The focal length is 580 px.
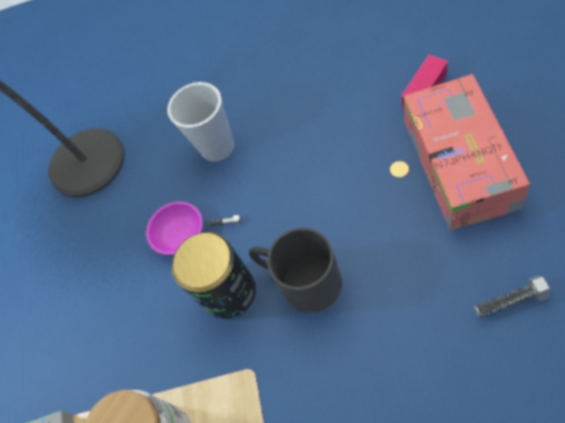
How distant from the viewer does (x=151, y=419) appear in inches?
23.06

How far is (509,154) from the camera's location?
69.1 cm

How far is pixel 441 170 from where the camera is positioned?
27.56 inches

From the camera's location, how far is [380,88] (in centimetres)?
85.6

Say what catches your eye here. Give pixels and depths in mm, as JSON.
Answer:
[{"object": "can", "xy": [213, 275], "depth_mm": 647}, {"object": "cup", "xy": [197, 110], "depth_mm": 835}, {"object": "bowl", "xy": [173, 227], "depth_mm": 815}, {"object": "bolt", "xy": [514, 297], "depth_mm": 655}]

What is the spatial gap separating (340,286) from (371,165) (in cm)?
18.5

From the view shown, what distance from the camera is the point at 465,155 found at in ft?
2.306

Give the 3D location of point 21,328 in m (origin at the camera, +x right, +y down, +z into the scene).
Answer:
(-0.354, 0.160, 0.796)

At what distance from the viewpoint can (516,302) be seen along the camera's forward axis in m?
0.655

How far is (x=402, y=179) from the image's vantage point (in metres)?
0.778

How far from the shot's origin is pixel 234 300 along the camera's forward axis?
2.275ft

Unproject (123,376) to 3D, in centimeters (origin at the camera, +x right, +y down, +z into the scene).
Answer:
(-20.0, 20.8, 73.2)
